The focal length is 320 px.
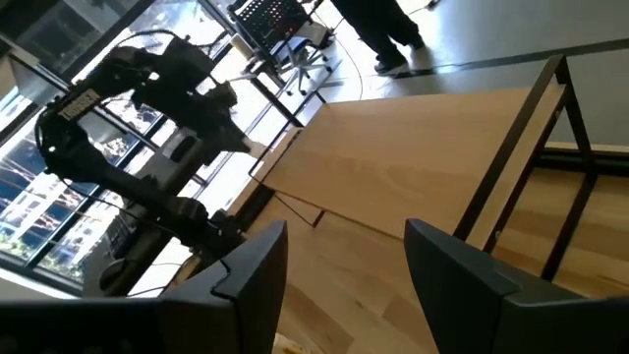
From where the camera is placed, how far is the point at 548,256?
13.82 inches

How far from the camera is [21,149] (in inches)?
107.31

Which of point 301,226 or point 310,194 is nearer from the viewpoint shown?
point 310,194

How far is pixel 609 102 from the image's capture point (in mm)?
1317

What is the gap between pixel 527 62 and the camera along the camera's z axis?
69.70 inches

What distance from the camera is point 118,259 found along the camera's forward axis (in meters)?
1.051

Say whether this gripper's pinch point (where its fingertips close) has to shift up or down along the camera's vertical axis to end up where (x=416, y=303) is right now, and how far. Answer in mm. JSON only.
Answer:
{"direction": "down", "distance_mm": 145}

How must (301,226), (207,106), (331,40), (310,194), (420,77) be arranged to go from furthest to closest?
(331,40)
(420,77)
(301,226)
(207,106)
(310,194)

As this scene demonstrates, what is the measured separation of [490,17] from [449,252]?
272.8cm

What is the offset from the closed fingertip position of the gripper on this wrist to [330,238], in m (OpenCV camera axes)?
(0.005, 0.095, 0.485)

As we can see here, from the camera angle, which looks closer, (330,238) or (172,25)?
(330,238)

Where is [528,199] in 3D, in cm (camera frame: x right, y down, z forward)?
(26.2, 2.7, 40.2)

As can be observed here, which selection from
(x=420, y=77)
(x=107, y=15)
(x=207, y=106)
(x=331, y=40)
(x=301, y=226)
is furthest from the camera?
(x=331, y=40)

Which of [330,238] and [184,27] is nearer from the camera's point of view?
[330,238]

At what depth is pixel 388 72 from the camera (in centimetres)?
274.3

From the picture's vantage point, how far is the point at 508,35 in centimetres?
201.3

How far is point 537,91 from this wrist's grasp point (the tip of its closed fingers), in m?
0.249

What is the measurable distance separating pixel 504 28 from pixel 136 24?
3.115m

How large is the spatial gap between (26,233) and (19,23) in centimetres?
177.9

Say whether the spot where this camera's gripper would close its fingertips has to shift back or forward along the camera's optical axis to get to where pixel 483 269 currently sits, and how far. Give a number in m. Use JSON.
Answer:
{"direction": "back", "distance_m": 0.040}

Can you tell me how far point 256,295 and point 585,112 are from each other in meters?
1.752

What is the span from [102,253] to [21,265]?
8.331ft

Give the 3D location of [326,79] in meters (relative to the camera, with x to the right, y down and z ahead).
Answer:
(0.051, -1.084, 3.508)

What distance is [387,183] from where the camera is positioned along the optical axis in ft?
1.192

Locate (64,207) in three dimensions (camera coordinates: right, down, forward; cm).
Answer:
(-240.8, 28.3, 294.0)

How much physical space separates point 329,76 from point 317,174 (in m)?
3.258

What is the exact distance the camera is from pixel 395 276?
0.458m
